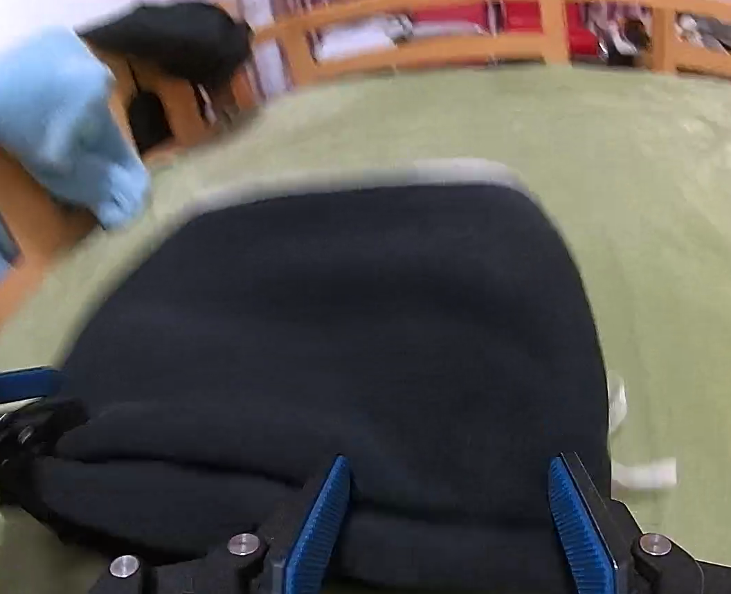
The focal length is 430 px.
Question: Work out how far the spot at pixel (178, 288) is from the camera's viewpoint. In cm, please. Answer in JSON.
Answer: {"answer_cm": 26.2}

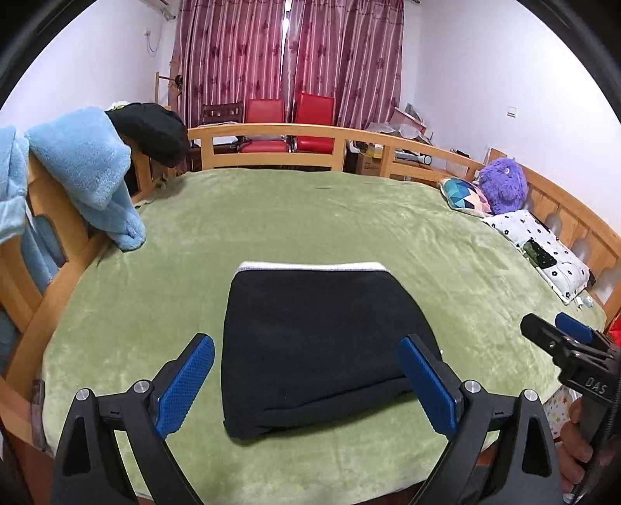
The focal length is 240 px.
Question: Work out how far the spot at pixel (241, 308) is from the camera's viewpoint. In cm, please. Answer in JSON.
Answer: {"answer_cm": 36.8}

